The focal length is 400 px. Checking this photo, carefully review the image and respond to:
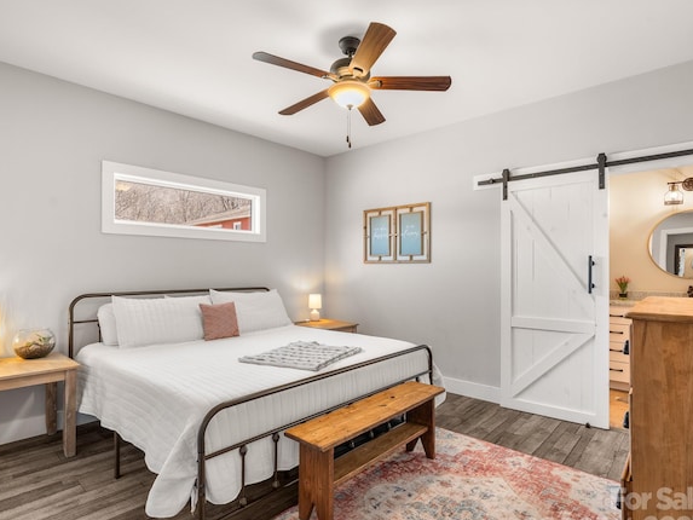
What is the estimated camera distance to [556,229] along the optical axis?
366 centimetres

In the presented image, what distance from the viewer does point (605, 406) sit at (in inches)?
133

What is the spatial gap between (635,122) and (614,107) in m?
0.22

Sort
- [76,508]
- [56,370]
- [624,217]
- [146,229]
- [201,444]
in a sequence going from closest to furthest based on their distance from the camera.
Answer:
[201,444]
[76,508]
[56,370]
[146,229]
[624,217]

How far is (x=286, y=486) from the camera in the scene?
7.96 ft

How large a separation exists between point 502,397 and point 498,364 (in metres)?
0.31

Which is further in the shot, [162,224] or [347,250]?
[347,250]

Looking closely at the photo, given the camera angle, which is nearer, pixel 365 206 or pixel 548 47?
pixel 548 47

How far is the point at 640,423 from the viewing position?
3.93 ft

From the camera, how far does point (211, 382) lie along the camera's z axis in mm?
2188

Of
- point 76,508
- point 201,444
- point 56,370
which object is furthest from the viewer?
point 56,370

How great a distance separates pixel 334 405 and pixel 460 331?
7.41 feet

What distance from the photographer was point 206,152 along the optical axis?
170 inches

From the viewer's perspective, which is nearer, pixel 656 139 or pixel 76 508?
pixel 76 508

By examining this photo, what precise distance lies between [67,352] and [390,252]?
11.0 feet

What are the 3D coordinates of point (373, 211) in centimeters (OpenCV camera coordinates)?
(34, -61, 506)

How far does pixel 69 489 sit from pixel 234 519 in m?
1.13

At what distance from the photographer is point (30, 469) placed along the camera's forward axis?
2.68 meters

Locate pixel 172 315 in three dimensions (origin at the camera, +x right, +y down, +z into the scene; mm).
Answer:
(-1502, 477, 3448)

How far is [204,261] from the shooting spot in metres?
4.28

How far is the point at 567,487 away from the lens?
2.44m

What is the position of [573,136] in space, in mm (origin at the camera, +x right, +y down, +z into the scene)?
(2021, -1099, 3572)

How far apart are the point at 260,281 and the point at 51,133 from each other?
2426 mm
